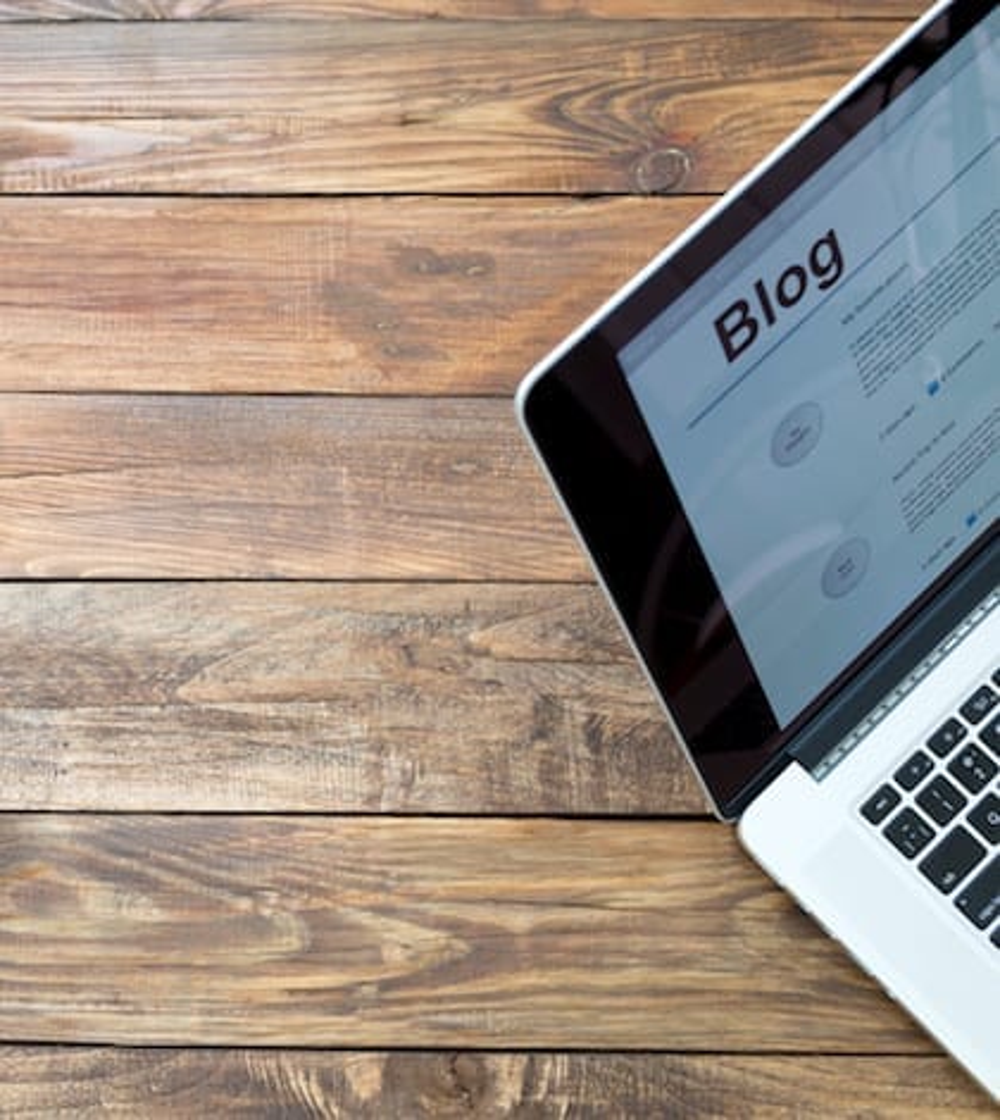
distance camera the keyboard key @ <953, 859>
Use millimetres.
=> 1082 mm
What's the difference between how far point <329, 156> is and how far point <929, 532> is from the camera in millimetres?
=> 225 mm
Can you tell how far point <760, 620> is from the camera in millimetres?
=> 1035 mm
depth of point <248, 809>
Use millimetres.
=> 1174 mm
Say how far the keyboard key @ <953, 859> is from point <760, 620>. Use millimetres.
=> 133 mm
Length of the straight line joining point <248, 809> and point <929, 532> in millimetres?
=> 315 mm
